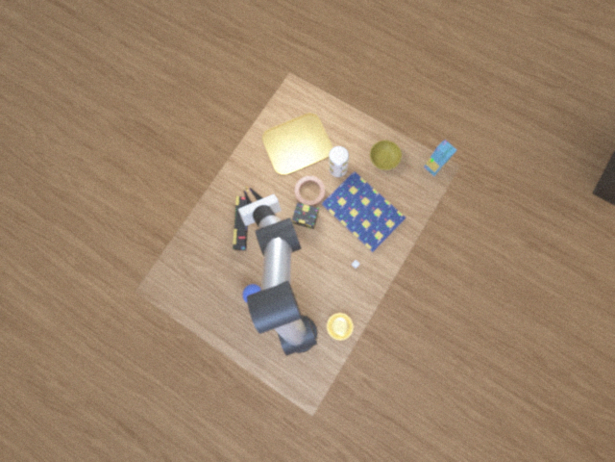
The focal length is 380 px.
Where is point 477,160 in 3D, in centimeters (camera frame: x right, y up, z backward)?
(96.5, 40.2, -216.9)

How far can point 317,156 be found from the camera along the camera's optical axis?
137.8cm

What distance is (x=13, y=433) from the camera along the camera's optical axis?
1981 millimetres

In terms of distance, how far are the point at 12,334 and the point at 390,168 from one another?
7.214 feet

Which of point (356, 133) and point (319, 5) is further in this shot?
point (319, 5)

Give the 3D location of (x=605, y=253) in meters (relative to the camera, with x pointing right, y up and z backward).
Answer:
(1.589, -0.120, -2.029)

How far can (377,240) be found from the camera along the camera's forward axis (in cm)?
129.2

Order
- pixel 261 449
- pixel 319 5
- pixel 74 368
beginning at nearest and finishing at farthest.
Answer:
pixel 261 449 < pixel 74 368 < pixel 319 5

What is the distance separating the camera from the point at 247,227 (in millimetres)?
1328

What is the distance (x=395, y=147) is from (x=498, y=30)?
1.603m

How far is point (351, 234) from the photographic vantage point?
131.6cm

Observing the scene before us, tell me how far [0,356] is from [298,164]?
1997mm

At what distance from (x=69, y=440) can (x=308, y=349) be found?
5.246 ft

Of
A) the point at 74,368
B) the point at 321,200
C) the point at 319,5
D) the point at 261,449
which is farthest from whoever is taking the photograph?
the point at 319,5

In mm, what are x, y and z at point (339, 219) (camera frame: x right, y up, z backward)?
(111, 38, -1313)

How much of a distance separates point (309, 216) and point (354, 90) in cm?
132.1

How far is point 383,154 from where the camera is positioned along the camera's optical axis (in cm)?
136.7

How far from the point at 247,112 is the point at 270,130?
98.2 centimetres

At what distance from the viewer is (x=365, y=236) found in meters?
1.297

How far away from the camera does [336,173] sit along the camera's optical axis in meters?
1.325

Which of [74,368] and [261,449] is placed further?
[74,368]

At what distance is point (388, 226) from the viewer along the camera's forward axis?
1300 millimetres

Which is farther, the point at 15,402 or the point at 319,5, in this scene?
the point at 319,5
